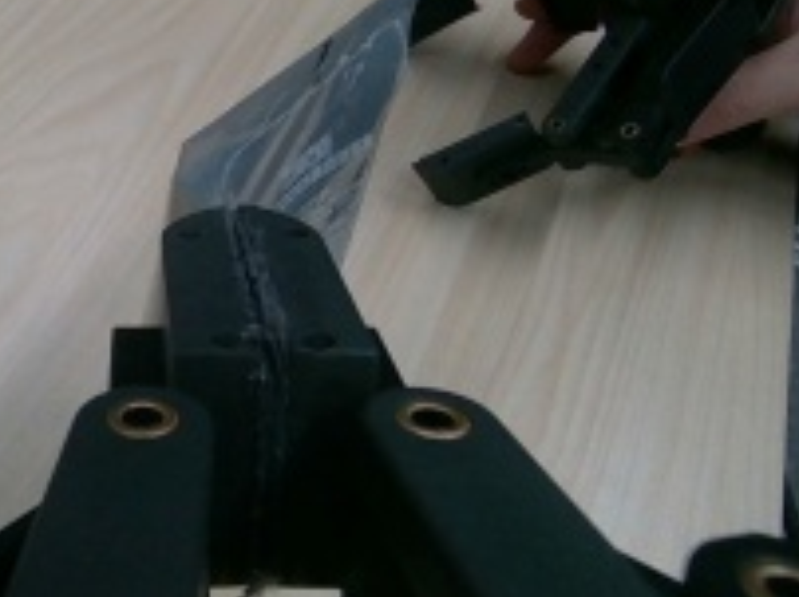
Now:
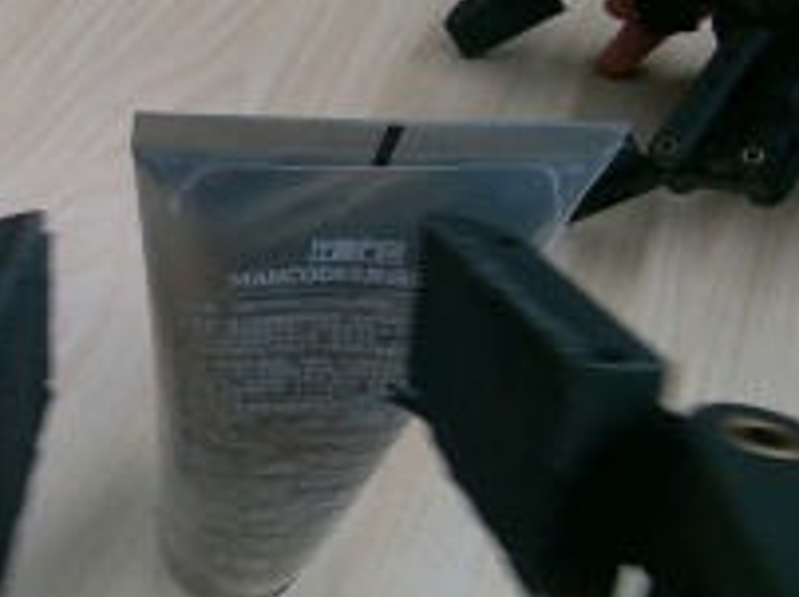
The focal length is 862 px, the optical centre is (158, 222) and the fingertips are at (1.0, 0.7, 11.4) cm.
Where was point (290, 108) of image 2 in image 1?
[215, 93]
